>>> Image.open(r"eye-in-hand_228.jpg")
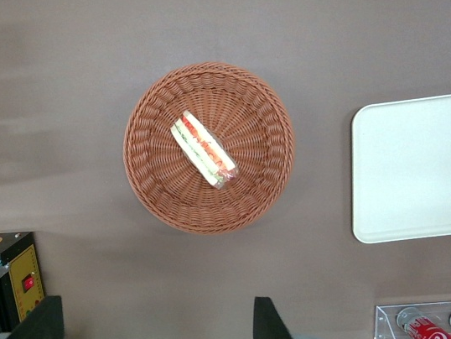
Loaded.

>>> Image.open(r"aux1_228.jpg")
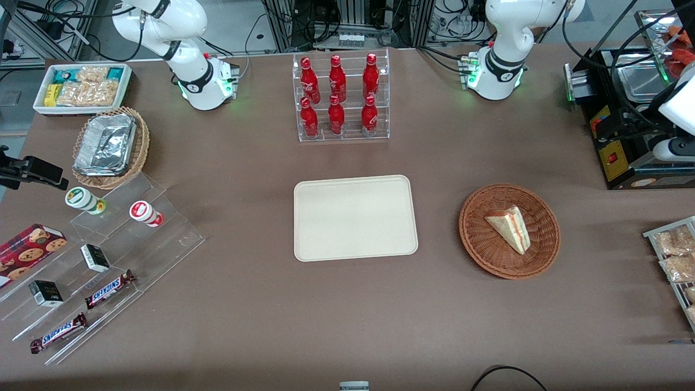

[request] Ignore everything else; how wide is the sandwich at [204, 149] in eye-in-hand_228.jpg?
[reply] I'd put it at 5.2 cm.
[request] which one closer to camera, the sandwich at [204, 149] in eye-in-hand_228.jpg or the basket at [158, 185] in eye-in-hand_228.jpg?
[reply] The closer one is the sandwich.
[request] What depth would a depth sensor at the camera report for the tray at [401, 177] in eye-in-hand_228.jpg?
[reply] That's 61.1 cm.
